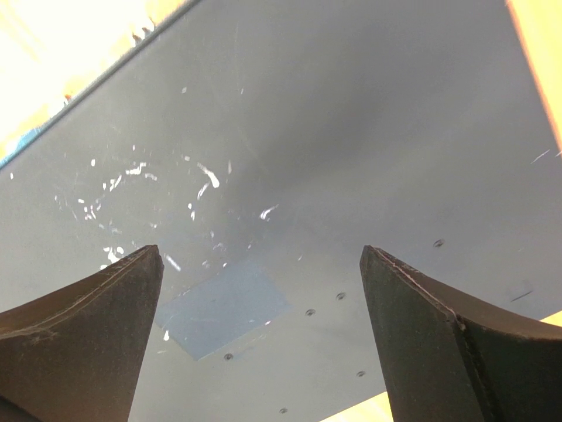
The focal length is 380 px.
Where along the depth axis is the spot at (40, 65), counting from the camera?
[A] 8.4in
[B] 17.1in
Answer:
A
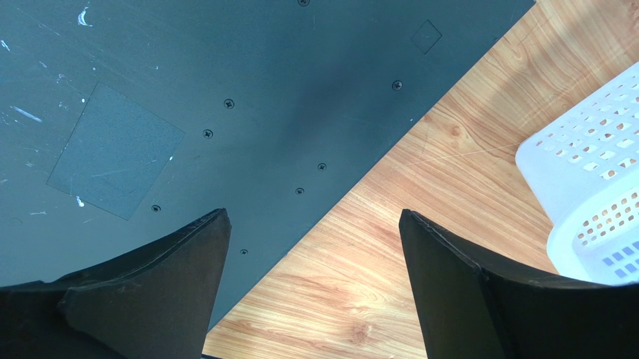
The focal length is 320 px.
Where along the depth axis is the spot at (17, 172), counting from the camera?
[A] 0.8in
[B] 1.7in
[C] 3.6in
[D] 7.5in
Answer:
D
